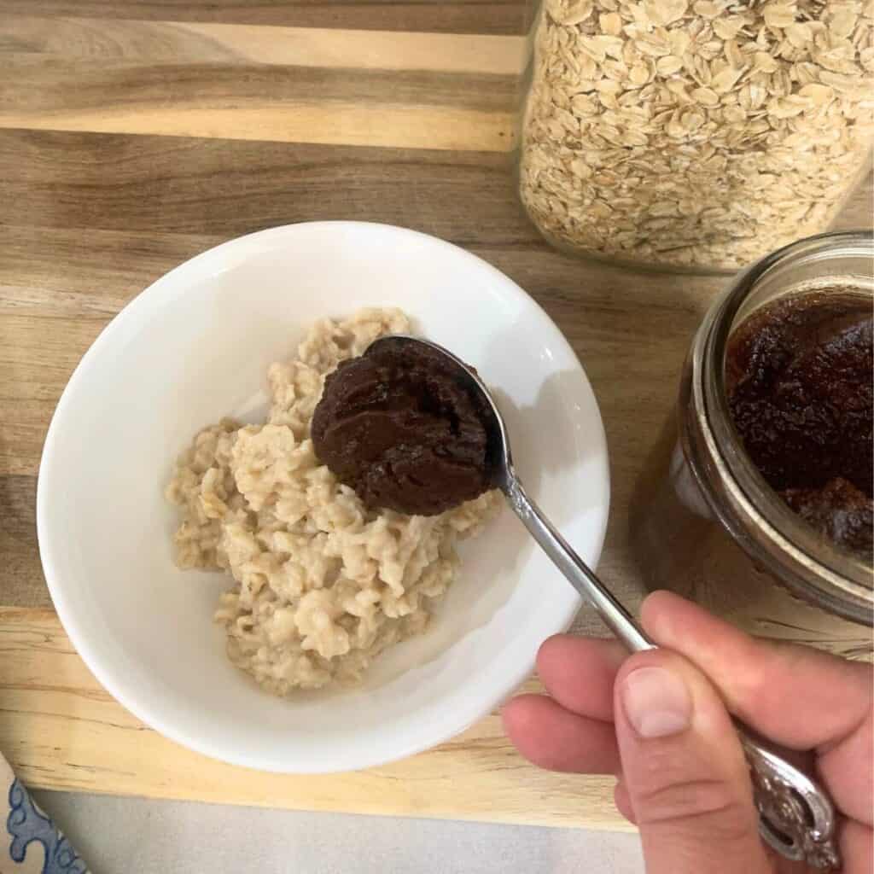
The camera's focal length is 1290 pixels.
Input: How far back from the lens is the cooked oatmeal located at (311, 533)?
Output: 352 mm.
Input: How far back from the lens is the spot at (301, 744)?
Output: 322 mm.
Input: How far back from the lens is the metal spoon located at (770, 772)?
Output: 288 mm.
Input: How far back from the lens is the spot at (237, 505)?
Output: 363 mm.
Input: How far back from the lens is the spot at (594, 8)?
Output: 335 mm.
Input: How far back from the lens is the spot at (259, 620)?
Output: 350 mm.
